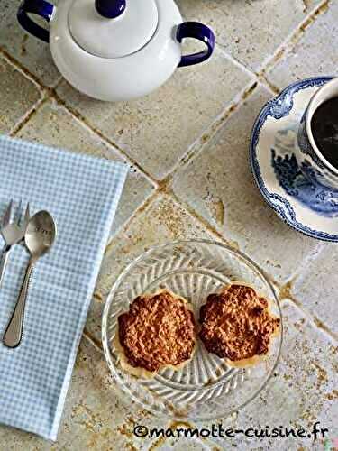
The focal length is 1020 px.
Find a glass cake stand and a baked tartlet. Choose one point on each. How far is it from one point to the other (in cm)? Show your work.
Glass cake stand: at (205, 368), depth: about 99.1 cm
Baked tartlet: at (156, 334), depth: about 96.5 cm
Gap across the image: about 5.9 cm
Depth gap = 99.1 - 96.5 = 2.6 cm
Distance = sqrt(gap across the image^2 + depth gap^2) = sqrt(5.9^2 + 2.6^2) = 6.4 cm
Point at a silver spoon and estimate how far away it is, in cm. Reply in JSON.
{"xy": [37, 249], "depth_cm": 100.2}
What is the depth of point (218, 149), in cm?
103.1
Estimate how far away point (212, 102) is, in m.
1.039
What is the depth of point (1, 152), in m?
1.022
